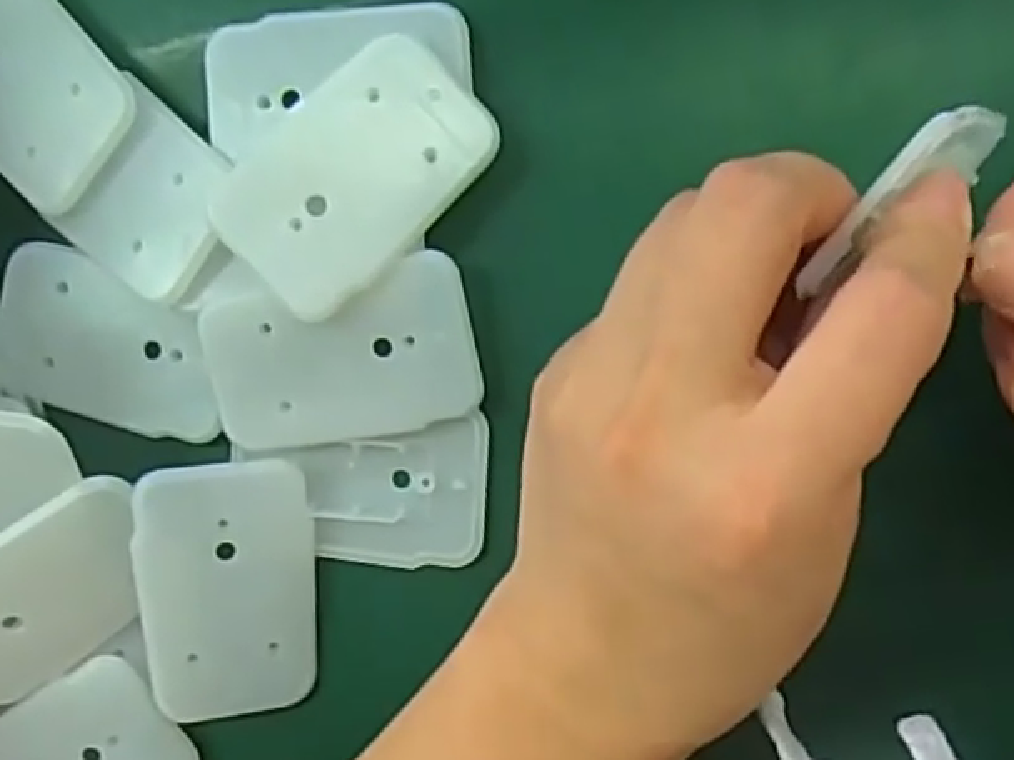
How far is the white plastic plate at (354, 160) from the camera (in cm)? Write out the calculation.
Opposite edges: (256, 273), (453, 78)
Actual span ≈ 6.8 cm
Span in pixels = √((453 - 256)² + (273 - 78)²) = 277 px
Focal length ≈ 1080 px
Distance from the camera = focal length × actual span / span in pixels = 1080 × 6.8 / 277 = 26.5 cm
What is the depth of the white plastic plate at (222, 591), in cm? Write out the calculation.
Opposite edges: (222, 462), (222, 718)
Actual span ≈ 6.7 cm
Span in pixels = 718 - 462 = 256 px
Distance from the camera = focal length × actual span / span in pixels = 1080 × 6.7 / 256 = 28.3 cm
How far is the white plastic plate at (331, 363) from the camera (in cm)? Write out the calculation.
Opposite edges: (213, 390), (470, 328)
Actual span ≈ 6.7 cm
Span in pixels = √((470 - 213)² + (390 - 328)²) = 264 px
Distance from the camera = focal length × actual span / span in pixels = 1080 × 6.7 / 264 = 27.4 cm
